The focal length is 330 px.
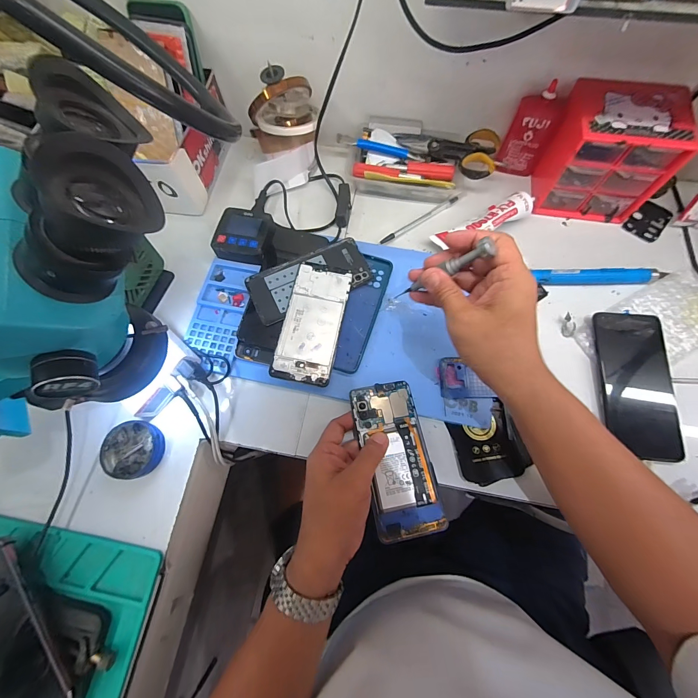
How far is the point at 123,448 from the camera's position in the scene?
389 millimetres

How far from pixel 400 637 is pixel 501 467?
0.198 meters

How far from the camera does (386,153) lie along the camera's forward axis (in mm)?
489

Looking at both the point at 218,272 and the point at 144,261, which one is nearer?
the point at 144,261

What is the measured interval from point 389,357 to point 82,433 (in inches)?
14.90

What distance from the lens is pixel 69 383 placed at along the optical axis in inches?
8.08

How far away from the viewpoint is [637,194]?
1.409ft

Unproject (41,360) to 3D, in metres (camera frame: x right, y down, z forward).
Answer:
(-0.180, 0.007, 0.196)

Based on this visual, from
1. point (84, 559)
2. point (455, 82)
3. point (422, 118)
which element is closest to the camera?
point (84, 559)

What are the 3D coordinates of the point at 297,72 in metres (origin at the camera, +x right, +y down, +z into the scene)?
(-0.069, -0.372, 0.449)

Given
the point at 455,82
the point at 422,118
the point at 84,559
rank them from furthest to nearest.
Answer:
the point at 422,118 > the point at 455,82 > the point at 84,559

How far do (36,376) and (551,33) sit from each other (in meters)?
0.582

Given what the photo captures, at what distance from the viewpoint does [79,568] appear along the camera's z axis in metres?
0.348

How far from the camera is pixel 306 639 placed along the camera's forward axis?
305 mm

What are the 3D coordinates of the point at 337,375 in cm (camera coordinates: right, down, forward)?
(-1.4, 3.2, 39.9)

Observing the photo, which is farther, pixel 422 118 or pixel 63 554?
pixel 422 118

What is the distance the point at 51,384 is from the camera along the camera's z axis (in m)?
0.198

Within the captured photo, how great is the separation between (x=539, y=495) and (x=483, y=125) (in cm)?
48.1

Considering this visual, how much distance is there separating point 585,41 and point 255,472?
1.238m

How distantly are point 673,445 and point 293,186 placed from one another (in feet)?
1.893

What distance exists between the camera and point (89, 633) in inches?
12.54

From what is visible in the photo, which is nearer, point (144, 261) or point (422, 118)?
point (144, 261)

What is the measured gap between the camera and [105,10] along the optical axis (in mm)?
330
